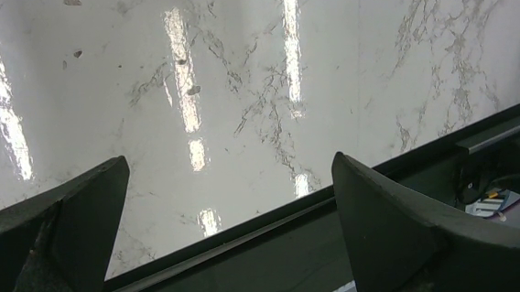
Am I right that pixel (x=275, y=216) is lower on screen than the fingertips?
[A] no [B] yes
[B] yes
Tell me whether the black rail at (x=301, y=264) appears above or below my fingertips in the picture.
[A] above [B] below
[B] below
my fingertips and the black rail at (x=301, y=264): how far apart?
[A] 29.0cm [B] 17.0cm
[A] 29.0cm
